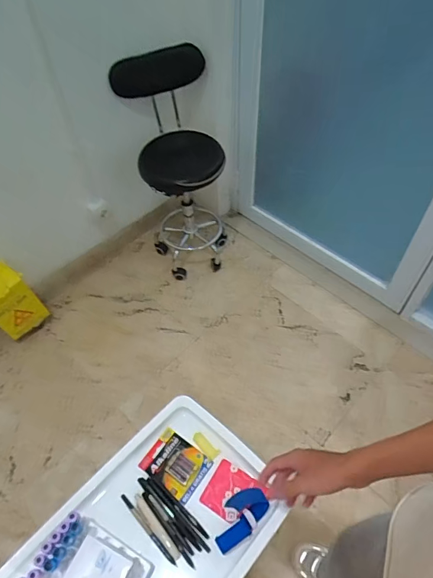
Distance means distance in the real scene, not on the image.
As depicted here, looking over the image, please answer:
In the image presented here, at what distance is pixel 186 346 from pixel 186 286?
269mm

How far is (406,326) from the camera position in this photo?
4.992 feet

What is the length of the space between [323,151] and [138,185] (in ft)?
2.257

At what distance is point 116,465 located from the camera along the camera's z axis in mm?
707

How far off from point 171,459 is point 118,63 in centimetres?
125.0

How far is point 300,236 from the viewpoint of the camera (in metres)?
1.756

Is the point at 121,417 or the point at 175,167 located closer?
the point at 121,417

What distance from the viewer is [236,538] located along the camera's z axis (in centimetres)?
62.6

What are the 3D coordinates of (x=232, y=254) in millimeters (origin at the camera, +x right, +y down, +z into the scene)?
(71, -148, 1763)

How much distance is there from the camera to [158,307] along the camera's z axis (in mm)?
1623

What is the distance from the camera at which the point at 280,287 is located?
166.1cm

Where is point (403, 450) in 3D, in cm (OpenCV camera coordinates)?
(20.6, 17.8, 44.5)

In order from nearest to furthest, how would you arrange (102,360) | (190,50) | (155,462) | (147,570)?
(147,570) → (155,462) → (190,50) → (102,360)

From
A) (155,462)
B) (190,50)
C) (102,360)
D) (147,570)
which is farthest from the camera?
(102,360)

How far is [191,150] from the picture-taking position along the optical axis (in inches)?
60.19

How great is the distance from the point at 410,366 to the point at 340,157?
777 millimetres

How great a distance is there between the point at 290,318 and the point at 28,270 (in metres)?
1.104

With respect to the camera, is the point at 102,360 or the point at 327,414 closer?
the point at 327,414

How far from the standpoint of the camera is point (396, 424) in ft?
4.336

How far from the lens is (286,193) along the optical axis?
5.275ft

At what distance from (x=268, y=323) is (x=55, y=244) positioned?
93.2 centimetres

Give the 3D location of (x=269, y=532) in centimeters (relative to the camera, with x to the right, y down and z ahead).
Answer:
(8.3, 38.2, 63.6)

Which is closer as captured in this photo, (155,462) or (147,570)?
(147,570)
